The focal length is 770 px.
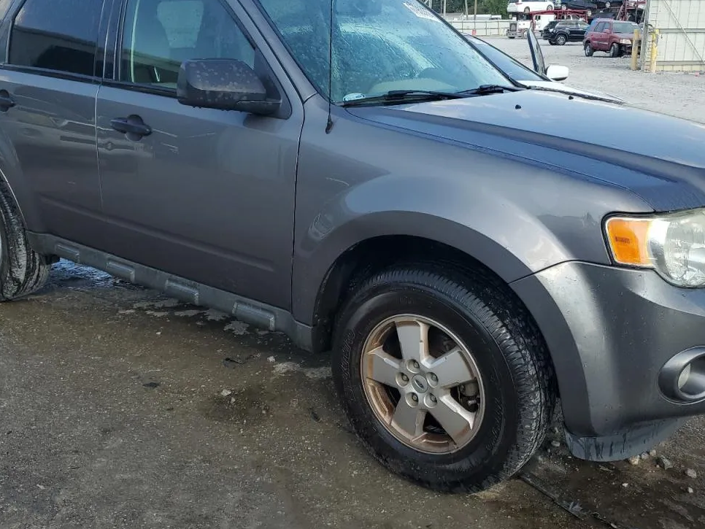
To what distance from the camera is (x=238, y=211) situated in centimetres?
315

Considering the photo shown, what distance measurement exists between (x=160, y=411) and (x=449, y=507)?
138cm

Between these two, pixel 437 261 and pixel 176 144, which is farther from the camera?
pixel 176 144

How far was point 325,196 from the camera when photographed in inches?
112

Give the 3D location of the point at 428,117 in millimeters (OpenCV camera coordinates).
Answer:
(279, -537, 2810)

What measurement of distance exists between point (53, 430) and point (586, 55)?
3340 centimetres

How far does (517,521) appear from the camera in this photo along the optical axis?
8.92 feet

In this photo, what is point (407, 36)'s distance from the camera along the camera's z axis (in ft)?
11.8

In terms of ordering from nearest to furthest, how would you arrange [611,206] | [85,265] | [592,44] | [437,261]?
[611,206] < [437,261] < [85,265] < [592,44]

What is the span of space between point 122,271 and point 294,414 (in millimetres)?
1146

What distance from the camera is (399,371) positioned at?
2.84 metres

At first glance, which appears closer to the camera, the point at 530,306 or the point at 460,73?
the point at 530,306

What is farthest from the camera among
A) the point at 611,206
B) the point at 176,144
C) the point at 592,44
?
the point at 592,44

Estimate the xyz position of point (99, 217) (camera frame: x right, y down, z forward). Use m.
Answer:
(-1.24, -0.23, 3.77)

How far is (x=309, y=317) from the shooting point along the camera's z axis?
3081 millimetres

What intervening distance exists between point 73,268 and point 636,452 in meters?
4.09

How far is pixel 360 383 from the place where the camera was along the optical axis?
295 cm

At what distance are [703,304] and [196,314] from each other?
2968 mm

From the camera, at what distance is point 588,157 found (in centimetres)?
248

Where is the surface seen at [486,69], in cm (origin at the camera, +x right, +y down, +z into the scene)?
(66, -96, 379)

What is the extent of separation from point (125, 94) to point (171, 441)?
157 centimetres

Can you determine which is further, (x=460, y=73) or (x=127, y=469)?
(x=460, y=73)

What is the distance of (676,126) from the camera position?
2998mm
